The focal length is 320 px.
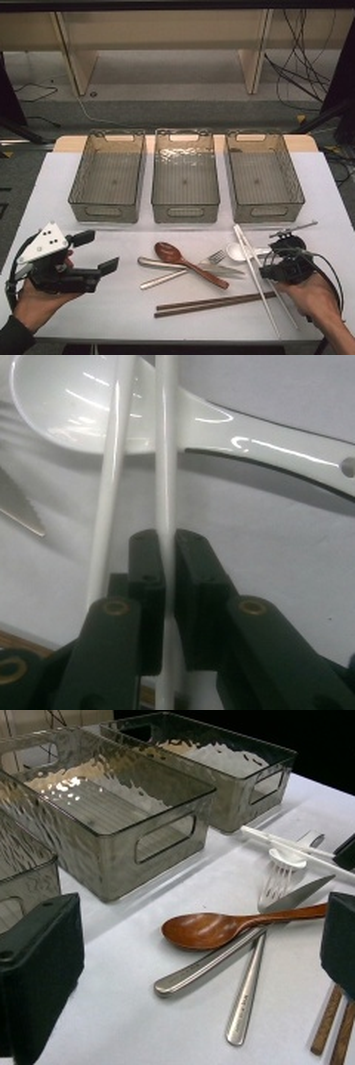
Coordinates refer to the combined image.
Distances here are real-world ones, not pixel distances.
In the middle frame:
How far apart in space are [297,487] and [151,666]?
3.08 inches

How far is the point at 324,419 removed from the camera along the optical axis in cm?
11.9

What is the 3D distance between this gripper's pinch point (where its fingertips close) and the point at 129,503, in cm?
2.0

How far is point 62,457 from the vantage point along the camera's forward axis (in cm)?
12.5

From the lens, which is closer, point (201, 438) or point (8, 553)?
point (201, 438)

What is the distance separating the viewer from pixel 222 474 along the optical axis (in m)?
0.12

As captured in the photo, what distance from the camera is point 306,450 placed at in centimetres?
10.5

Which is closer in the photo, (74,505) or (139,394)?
(139,394)

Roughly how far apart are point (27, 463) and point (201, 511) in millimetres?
73

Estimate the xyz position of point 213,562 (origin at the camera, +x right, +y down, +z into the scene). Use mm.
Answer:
(9, 7, 81)

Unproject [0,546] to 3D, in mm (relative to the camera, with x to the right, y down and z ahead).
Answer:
(-72, 6, 122)

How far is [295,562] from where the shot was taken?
0.373ft

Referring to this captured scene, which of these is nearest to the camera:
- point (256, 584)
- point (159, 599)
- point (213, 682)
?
point (159, 599)

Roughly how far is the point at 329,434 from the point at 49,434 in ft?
0.32

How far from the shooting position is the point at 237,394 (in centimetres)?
12.2

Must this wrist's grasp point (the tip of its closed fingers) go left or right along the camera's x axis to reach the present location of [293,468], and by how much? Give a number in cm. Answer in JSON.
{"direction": "right", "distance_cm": 4.2}

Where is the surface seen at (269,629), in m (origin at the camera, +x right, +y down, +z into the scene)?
(0.017, 0.019, 0.064)

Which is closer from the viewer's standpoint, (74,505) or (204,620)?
(204,620)

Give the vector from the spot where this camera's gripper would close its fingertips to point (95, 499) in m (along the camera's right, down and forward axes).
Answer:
(-0.026, -0.020, 0.009)

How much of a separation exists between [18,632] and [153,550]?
7.1cm

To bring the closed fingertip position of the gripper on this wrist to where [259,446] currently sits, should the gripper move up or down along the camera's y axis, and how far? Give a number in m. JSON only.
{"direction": "up", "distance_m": 0.034}

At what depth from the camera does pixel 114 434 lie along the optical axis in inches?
3.56

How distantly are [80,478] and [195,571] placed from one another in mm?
70

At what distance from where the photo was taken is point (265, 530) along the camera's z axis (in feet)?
0.38

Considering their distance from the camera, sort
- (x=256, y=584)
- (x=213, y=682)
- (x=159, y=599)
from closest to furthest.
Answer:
(x=159, y=599), (x=213, y=682), (x=256, y=584)

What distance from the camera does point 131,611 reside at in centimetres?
6.6

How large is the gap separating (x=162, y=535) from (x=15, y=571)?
0.218 ft
